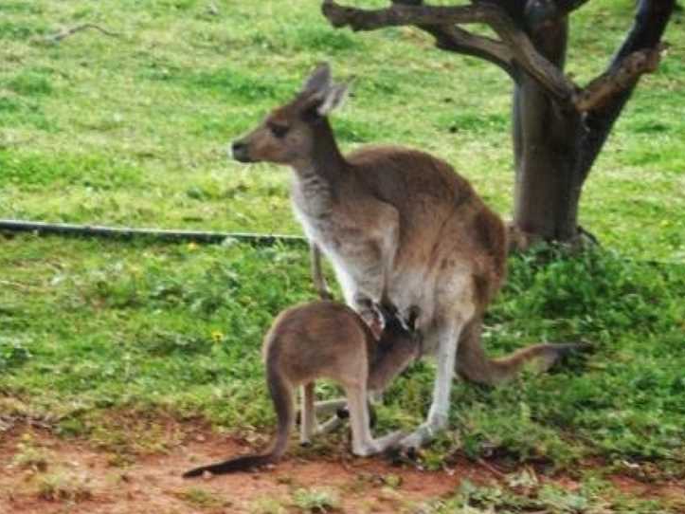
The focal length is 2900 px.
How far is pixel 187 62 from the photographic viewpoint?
28432 millimetres

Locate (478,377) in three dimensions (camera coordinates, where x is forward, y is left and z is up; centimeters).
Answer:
(1210, -57, -50)

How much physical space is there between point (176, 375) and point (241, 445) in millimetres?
1382

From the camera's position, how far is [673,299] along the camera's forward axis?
14.7 meters

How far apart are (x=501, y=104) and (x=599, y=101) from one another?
1401 centimetres

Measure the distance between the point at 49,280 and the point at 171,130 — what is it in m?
8.41

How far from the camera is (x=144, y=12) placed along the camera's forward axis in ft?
106

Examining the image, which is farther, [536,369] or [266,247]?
[266,247]

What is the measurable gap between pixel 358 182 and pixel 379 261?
0.36 metres

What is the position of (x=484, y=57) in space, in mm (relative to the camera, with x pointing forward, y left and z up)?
(14698, -720, 1010)

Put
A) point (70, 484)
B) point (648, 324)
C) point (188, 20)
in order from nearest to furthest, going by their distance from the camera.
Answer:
point (70, 484) → point (648, 324) → point (188, 20)

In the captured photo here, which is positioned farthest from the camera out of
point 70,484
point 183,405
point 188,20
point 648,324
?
point 188,20

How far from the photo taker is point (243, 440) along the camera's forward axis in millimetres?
11178

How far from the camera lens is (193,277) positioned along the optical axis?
14779mm

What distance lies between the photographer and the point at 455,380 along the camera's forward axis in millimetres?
12416

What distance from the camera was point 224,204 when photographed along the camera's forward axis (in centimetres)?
1850

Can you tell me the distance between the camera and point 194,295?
14232 millimetres

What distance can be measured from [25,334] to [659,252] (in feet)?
16.9

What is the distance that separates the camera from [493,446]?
11002 millimetres

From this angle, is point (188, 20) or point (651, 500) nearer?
point (651, 500)

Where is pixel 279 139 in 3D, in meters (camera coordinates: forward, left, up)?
(11.58, 0.25, 0.47)

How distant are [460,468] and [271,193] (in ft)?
28.2

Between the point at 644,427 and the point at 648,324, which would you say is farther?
the point at 648,324
